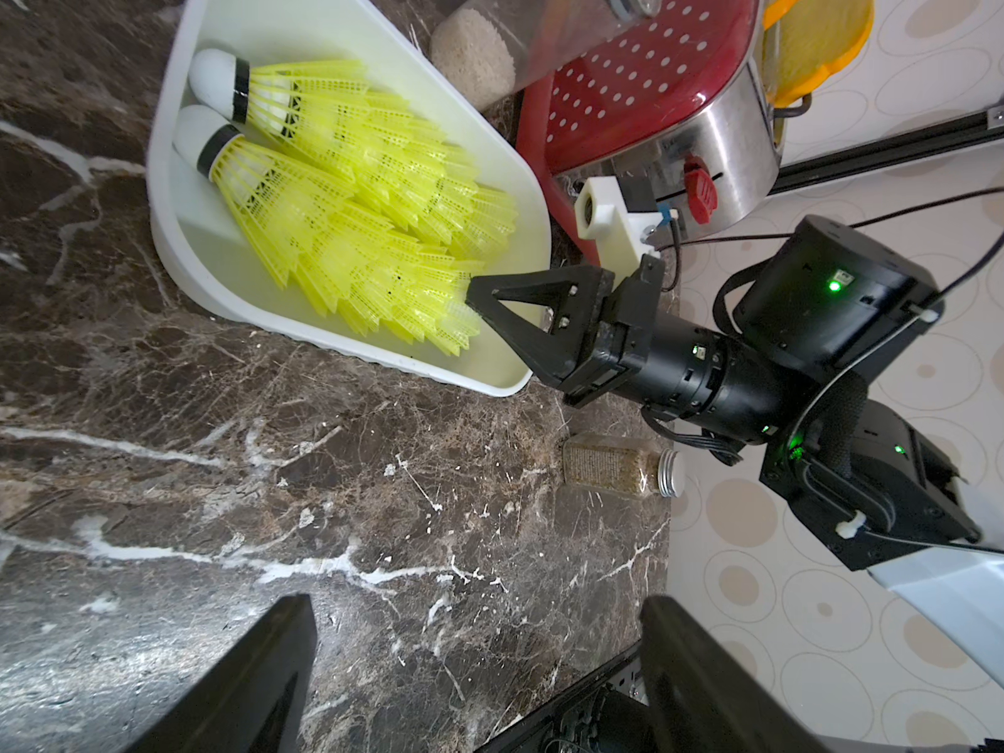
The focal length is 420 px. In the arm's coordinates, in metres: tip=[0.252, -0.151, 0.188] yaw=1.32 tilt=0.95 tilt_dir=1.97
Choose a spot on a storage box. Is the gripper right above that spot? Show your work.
Storage box: at (191, 255)
Going straight down, the gripper lands at: (213, 494)
Offset right in the picture ≈ -0.029 m
Offset up in the picture ≈ 0.095 m
Picture right, in the arm's axes = (cos(yaw), sin(yaw)) = (cos(1.32), sin(1.32)) = (0.248, 0.969)
Picture up, in the arm's axes = (-sin(yaw), cos(yaw)) = (-0.969, 0.248)
Move = offset right · picture right + offset up · picture up = -0.029 · (0.248, 0.969) + 0.095 · (-0.969, 0.248) = (-0.099, -0.005) m
New position = tip + move = (0.252, -0.151) + (-0.099, -0.005) = (0.153, -0.156) m
Distance to move = √((-0.099)² + (-0.005)²) = 0.099 m
Lined up (within 0.02 m)? 0.099 ≥ 0.02, so no
